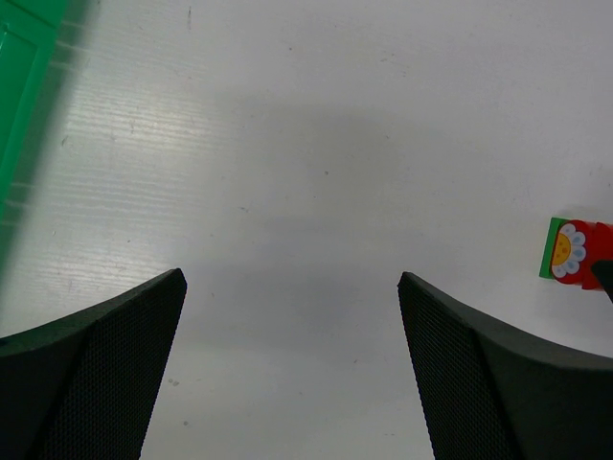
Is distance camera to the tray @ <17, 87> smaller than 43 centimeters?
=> Yes.
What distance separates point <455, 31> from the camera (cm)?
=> 33.3 centimeters, roughly.
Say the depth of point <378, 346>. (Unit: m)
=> Looks like 0.356 meters.
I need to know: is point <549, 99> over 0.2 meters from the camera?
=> Yes.
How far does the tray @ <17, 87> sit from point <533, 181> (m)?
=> Somewhere around 0.433 meters.
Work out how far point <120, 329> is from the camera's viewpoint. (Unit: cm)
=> Somewhere near 9.7 centimeters.
